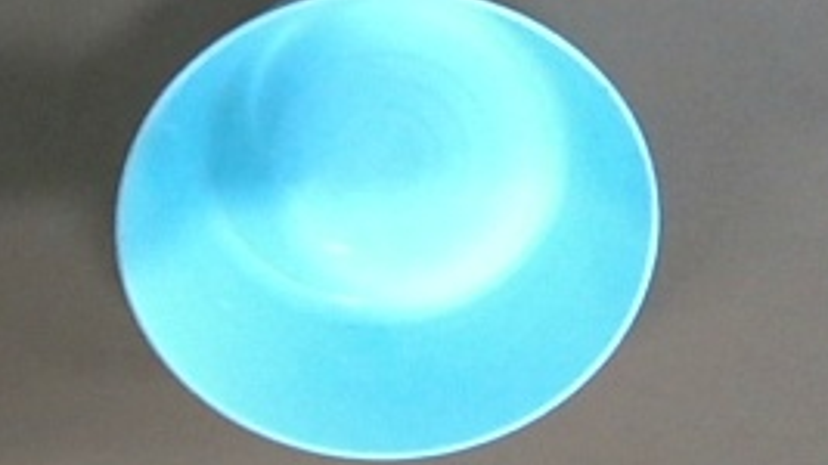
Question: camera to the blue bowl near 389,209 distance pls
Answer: 30.5 centimetres.

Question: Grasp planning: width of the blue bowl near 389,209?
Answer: 12.0 centimetres.

